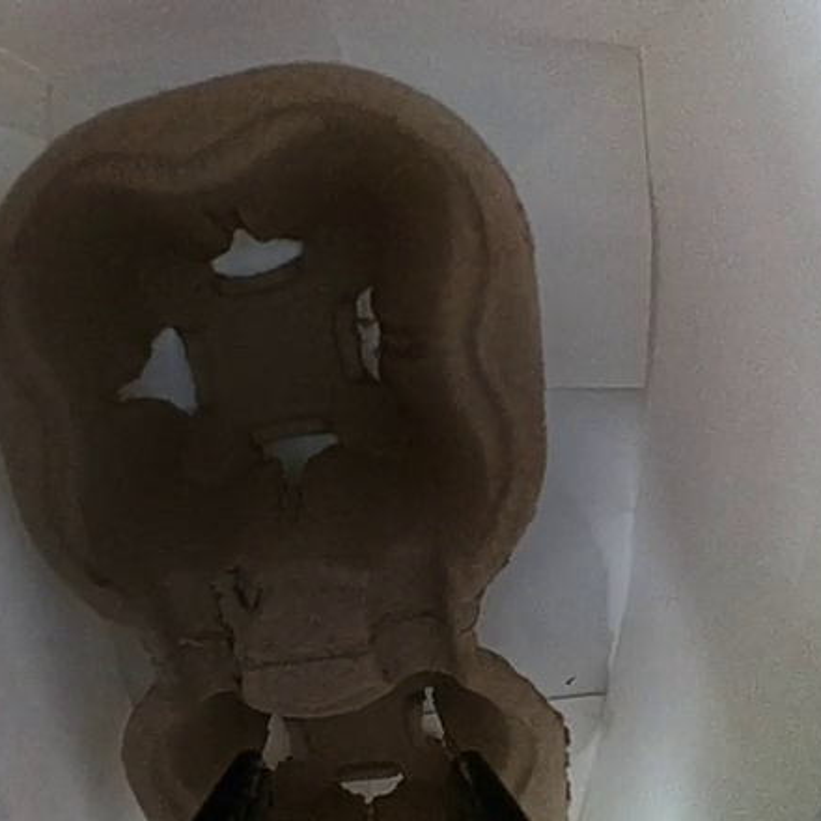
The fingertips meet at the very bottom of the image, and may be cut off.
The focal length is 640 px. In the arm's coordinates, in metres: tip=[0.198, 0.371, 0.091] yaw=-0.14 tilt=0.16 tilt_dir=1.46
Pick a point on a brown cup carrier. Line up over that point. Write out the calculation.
Brown cup carrier: pixel (310, 598)
Going straight down, the gripper lands at: (357, 672)
Gap right in the image ≈ -0.008 m
Gap up in the image ≈ 0.017 m
Image right, in the arm's axes = (cos(yaw), sin(yaw)) = (cos(-0.14), sin(-0.14)) = (0.990, -0.140)
Image up, in the arm's axes = (-sin(yaw), cos(yaw)) = (0.140, 0.990)
Move = gap right · image right + gap up · image up = -0.008 · (0.990, -0.140) + 0.017 · (0.140, 0.990) = (-0.006, 0.018) m
Goal = tip + move = (0.198, 0.371) + (-0.006, 0.018) = (0.192, 0.389) m
Distance to move = √((-0.006)² + 0.018²) = 0.019 m
Lined up before moving (within 0.02 m)? 0.019 < 0.02, so yes
